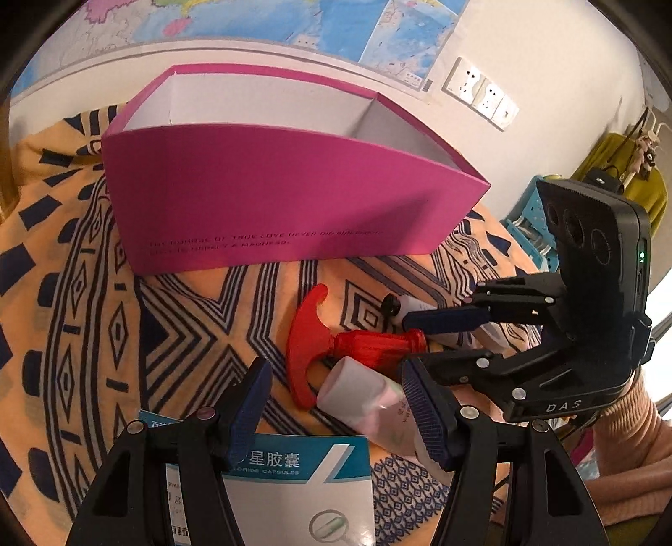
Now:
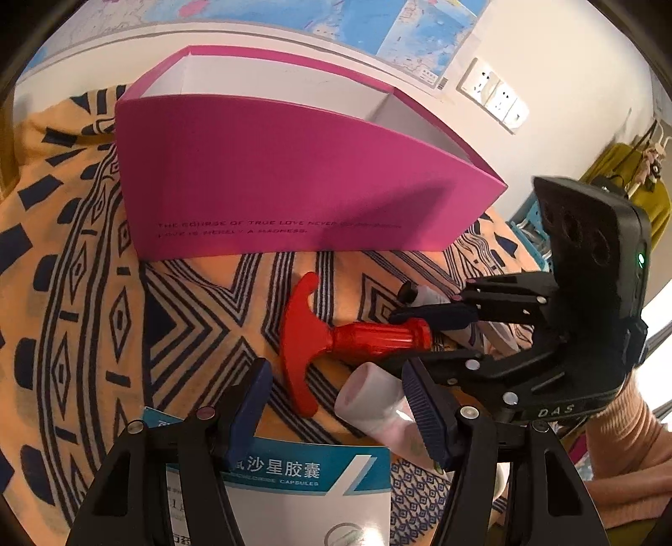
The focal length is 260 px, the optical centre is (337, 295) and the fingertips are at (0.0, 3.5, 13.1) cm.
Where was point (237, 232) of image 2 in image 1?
[222, 246]
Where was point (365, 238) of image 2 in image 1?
[351, 246]
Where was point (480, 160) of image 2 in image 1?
[466, 163]
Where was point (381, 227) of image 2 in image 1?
[368, 234]
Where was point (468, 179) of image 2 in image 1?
[454, 184]
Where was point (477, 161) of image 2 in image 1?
[463, 165]
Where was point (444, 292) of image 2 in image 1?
[432, 296]
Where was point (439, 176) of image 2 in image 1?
[426, 184]
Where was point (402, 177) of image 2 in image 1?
[389, 188]
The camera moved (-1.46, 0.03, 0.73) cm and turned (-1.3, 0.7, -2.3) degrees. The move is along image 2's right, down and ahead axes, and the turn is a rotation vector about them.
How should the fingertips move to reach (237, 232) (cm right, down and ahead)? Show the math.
Match in image 1: (222, 246)
Lens distortion: too large to triangulate
Estimated depth ≈ 14.7 cm
Right of the camera ≈ -6.1 cm
Down from the camera ≈ -3.9 cm
Offset = (right, down, depth) − fingertips = (-6.1, -3.9, 14.7) − (0.0, 3.5, 13.1) = (-6.1, -7.4, 1.6) cm
If I closed now, would that point be between the fingertips? no
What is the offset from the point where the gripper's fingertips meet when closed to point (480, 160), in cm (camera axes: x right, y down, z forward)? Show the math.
Match in image 1: (466, 163)
Lens distortion: too large to triangulate
Estimated depth ≈ 21.0 cm
Right of the camera ≈ 14.7 cm
Down from the camera ≈ -13.9 cm
Offset = (right, down, depth) − fingertips = (14.7, -13.9, 21.0) − (0.0, 3.5, 13.1) = (14.7, -17.4, 7.9) cm
If I closed now, would that point be between the fingertips? no
